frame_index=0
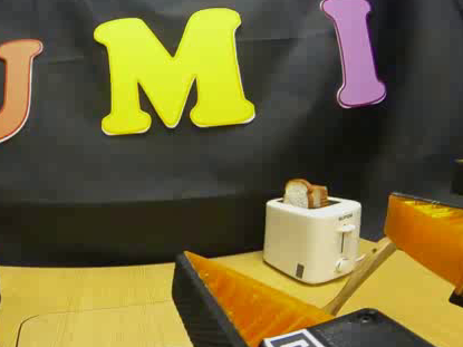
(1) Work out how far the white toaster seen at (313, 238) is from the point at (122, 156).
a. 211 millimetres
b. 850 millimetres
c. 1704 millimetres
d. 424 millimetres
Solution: d. 424 millimetres
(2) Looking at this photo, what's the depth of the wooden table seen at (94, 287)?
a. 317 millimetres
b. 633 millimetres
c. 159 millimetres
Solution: b. 633 millimetres
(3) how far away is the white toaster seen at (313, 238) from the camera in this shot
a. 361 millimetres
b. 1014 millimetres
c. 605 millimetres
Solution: c. 605 millimetres
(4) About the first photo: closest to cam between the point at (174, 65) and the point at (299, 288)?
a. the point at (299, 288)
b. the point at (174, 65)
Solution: a. the point at (299, 288)
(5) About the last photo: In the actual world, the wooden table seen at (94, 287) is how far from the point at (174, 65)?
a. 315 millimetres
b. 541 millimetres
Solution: b. 541 millimetres
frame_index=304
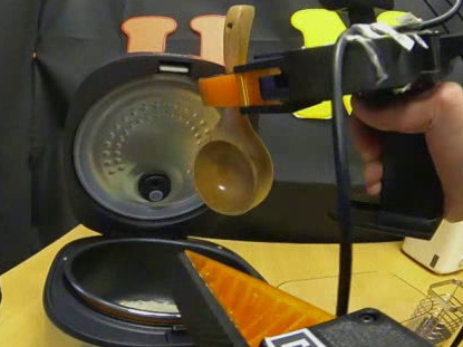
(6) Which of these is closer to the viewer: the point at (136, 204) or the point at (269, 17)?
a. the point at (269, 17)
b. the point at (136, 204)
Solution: b. the point at (136, 204)
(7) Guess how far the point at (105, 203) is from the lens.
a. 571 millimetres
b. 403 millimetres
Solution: b. 403 millimetres
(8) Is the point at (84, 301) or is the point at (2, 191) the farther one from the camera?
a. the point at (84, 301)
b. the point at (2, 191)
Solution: b. the point at (2, 191)
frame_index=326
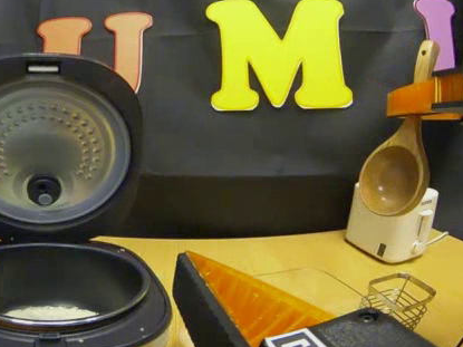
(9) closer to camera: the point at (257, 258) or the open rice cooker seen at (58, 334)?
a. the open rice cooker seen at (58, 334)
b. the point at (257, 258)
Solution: a. the open rice cooker seen at (58, 334)
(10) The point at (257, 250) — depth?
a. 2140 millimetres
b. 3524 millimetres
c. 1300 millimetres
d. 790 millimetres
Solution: d. 790 millimetres
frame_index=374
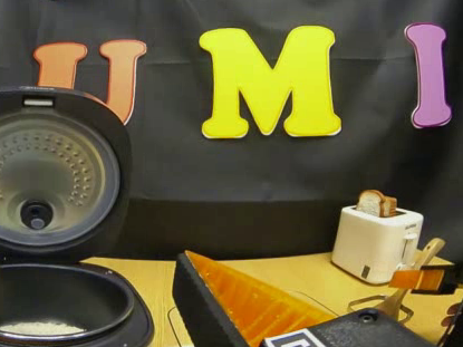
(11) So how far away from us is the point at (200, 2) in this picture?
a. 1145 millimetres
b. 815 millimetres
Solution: b. 815 millimetres
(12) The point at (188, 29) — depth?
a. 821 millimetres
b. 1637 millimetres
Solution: a. 821 millimetres
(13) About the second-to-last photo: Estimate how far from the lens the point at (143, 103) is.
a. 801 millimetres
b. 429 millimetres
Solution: a. 801 millimetres
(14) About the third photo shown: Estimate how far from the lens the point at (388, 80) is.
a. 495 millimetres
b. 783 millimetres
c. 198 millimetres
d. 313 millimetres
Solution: b. 783 millimetres
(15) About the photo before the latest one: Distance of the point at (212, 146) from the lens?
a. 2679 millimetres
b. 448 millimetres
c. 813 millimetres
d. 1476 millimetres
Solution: c. 813 millimetres
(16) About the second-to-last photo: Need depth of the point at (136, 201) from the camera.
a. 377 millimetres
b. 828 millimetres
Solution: b. 828 millimetres
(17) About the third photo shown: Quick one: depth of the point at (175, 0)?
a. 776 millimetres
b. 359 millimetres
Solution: a. 776 millimetres
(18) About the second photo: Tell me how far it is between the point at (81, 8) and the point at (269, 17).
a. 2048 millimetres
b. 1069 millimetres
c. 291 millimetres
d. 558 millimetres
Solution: d. 558 millimetres
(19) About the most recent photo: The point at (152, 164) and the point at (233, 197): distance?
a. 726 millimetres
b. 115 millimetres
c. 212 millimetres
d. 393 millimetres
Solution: c. 212 millimetres
